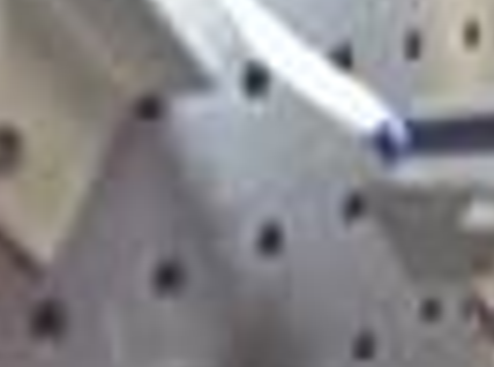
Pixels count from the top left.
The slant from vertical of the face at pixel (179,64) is 2 degrees.
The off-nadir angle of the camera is 38 degrees.
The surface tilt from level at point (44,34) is 0 degrees.
